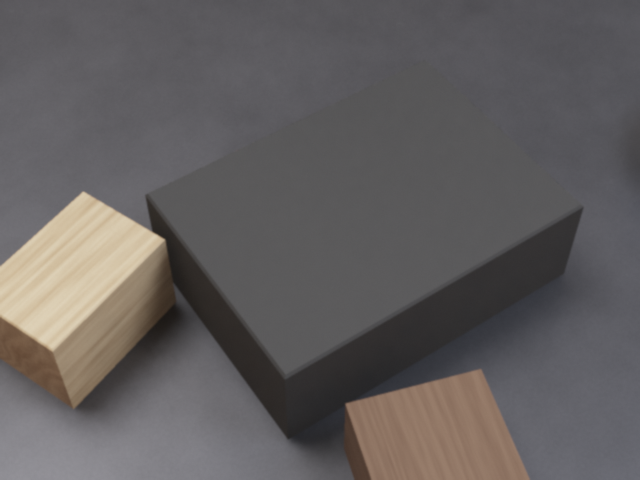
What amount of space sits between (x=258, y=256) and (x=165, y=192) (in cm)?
3.9

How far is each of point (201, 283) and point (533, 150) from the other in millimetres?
141

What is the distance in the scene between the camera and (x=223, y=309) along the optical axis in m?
0.32

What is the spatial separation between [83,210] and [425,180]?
10.6 centimetres

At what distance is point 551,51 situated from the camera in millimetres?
426

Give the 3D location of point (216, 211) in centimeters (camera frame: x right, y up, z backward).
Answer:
(-3.2, 0.9, -32.9)

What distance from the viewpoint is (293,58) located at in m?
0.42

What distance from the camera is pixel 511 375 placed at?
33.5cm

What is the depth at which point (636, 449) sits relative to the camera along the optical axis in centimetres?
31.9

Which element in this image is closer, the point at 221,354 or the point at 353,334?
the point at 353,334

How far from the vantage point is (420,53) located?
0.43 m

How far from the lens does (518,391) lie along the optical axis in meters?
0.33

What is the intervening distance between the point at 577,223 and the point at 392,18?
14.2 cm

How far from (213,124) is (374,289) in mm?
121

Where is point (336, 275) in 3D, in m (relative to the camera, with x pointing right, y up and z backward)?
(0.005, -0.010, -0.314)

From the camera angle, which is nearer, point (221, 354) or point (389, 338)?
point (389, 338)

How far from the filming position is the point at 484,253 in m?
0.32

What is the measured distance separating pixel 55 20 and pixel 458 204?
201 mm

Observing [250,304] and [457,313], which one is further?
[457,313]

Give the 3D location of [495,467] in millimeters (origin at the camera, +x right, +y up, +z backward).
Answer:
(47, -60, -287)

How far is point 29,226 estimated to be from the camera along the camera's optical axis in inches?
14.65
